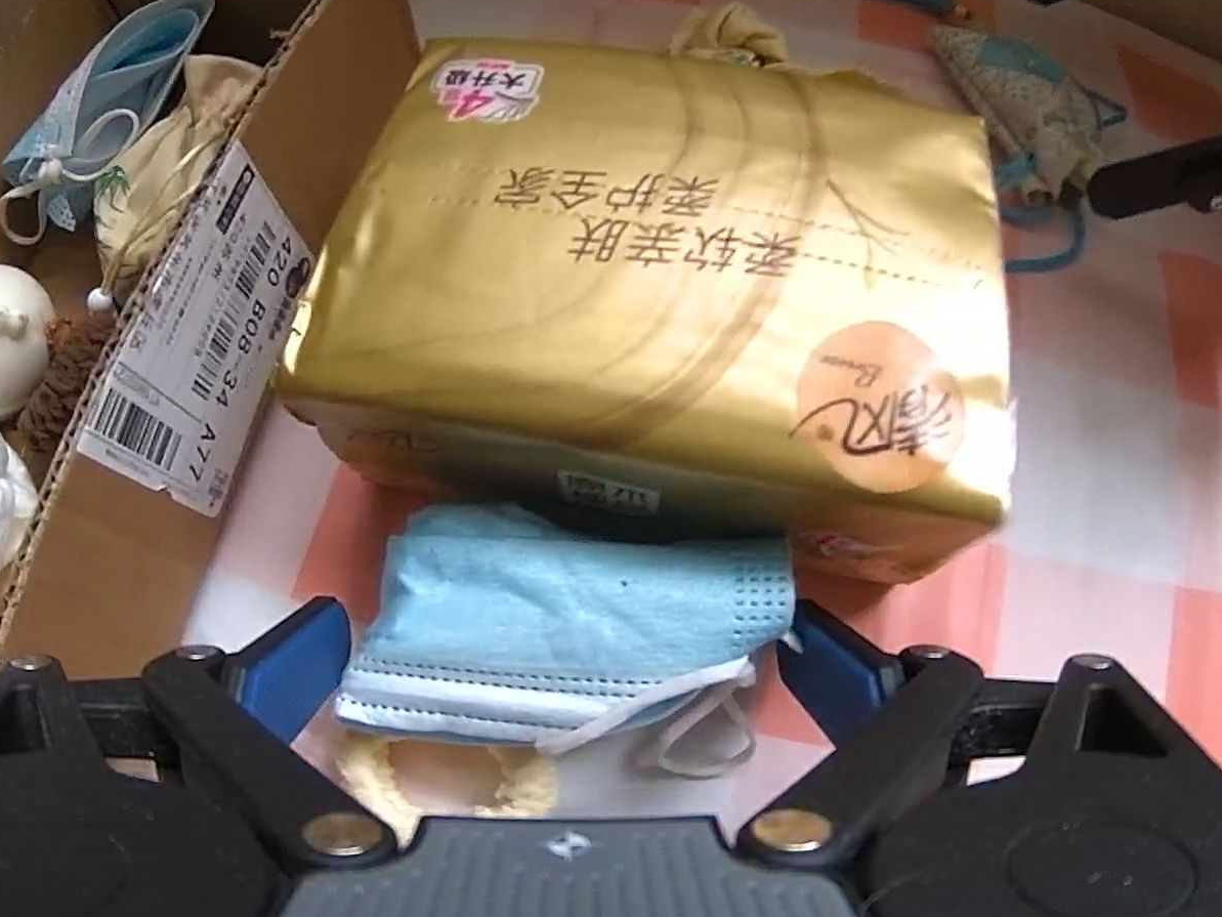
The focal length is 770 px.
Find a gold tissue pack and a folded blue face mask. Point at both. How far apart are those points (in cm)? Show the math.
Gold tissue pack: pixel (679, 284), depth ≈ 12.7 cm
Folded blue face mask: pixel (577, 622), depth ≈ 13.0 cm
Offset in the image plane ≈ 6.1 cm
Depth offset = 13.0 - 12.7 = 0.3 cm
Distance = sqrt(offset in the image plane^2 + depth offset^2) = sqrt(6.1^2 + 0.3^2) = 6.1 cm
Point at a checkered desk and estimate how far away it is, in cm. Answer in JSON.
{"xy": [1191, 458], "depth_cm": 16.3}
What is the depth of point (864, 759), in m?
0.071
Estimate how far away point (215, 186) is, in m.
0.143
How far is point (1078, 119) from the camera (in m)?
0.181
